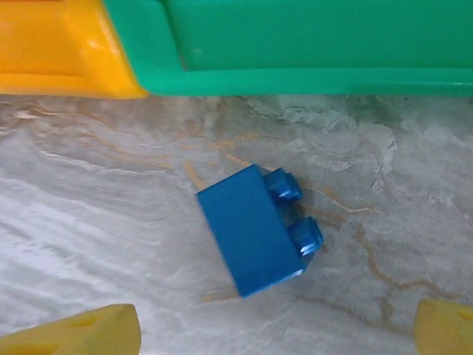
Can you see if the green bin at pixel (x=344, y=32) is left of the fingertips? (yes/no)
No
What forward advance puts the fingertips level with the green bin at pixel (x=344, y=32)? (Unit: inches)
~0.8 inches
